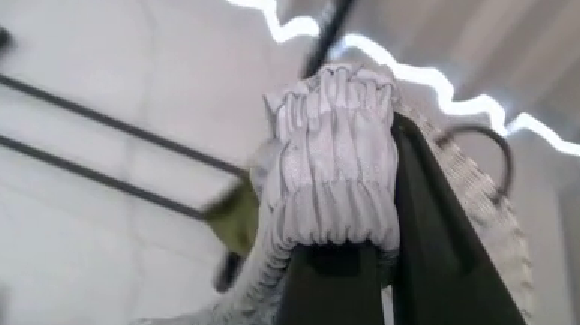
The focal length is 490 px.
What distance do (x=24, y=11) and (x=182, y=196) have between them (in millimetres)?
660

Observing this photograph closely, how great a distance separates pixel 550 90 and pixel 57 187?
4.322 feet

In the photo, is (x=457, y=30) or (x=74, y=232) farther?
(x=457, y=30)

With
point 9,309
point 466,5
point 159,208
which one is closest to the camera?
point 9,309

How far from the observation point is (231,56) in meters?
1.380

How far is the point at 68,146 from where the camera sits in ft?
3.682

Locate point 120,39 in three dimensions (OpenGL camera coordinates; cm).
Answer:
(-44.6, 32.6, -131.1)

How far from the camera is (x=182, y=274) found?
3.402 feet

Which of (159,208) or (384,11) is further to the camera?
(384,11)

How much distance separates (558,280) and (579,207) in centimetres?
23.9

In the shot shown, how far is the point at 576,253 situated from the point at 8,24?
1.611 m

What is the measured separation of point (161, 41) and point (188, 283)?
2.212 ft

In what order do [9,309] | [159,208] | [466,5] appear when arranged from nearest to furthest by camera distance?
[9,309], [159,208], [466,5]

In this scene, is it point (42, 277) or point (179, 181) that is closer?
point (42, 277)

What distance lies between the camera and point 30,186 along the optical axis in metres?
1.053

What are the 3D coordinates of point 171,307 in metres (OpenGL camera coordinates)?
(-0.233, -0.289, -1.001)

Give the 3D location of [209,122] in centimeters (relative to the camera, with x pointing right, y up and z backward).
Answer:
(-20.2, 10.2, -125.2)

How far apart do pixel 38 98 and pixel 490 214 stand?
1017mm

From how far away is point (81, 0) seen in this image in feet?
4.408

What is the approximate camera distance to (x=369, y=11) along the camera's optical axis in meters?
1.388

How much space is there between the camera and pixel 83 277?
0.990 meters

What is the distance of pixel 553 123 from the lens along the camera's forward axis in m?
1.487

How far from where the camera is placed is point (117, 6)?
1.366m
